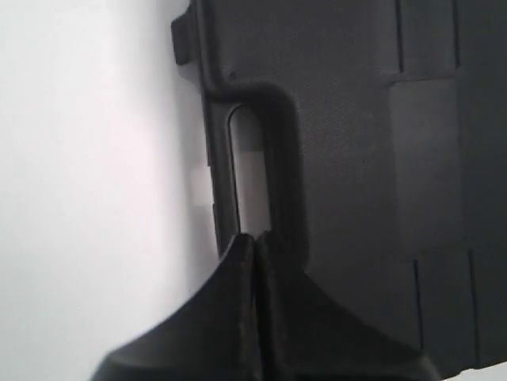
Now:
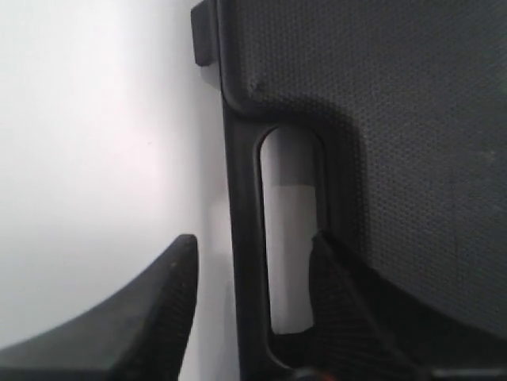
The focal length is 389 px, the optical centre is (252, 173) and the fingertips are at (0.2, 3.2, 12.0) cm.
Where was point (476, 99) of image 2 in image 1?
[362, 78]
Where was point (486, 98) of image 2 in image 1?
[367, 77]
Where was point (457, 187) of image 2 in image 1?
[351, 137]
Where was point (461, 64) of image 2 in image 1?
[352, 56]
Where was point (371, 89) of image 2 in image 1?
[301, 73]
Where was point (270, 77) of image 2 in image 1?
[239, 67]
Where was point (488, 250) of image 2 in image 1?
[371, 174]
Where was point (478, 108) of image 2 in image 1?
[362, 84]
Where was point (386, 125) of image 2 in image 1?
[310, 98]
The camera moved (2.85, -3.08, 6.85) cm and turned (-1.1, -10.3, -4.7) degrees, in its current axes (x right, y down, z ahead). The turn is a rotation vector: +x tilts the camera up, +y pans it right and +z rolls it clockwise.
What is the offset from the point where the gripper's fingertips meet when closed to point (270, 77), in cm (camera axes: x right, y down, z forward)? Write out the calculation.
In image 1: (239, 67)
Lens distortion: small
Without the rotation = (239, 67) rotated by (1.1, 10.3, 4.7) degrees = (319, 60)
Parallax in x = 319 - 270 = 49 px
Pixels from centre = 319 - 252 = 67 px
Depth = (focal length * move right - pixels from centre * move ahead) / parallax = (389 * 2.85 - 67 * 6.85) / 49 = (1108.65 - 458.95) / 49 = 649.7 / 49 = 13.3 cm
Right of the camera = (x - centre x) * depth / focal length = (270 - 252) * 13.3 / 389 = 0.6 cm
Down from the camera = (y - centre y) * depth / focal length = (77 - 173) * 13.3 / 389 = -3.3 cm
Offset = (right, down, depth) - fingertips = (0.6, -3.3, 13.3) - (0.2, 3.2, 12.0) = (0.4, -6.5, 1.3) cm
Would the fingertips close on that exact spot? no
